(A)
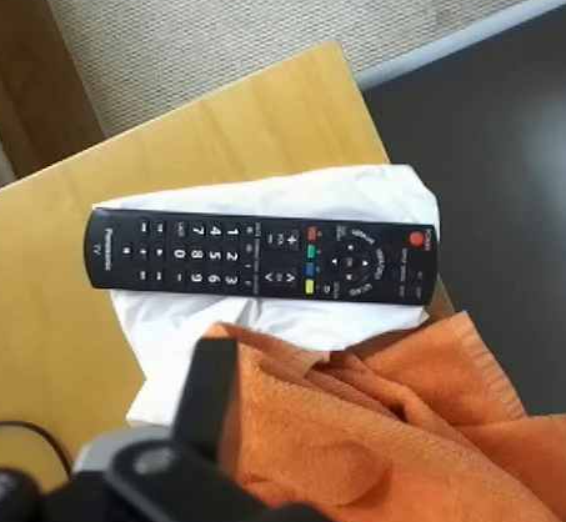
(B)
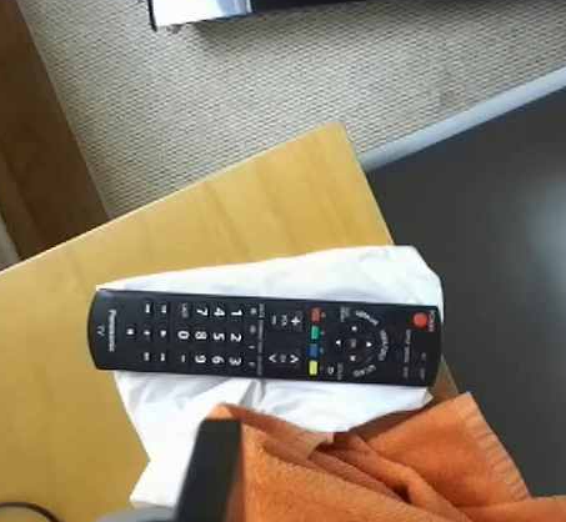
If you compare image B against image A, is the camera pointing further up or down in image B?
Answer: up
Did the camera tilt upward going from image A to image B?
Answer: yes
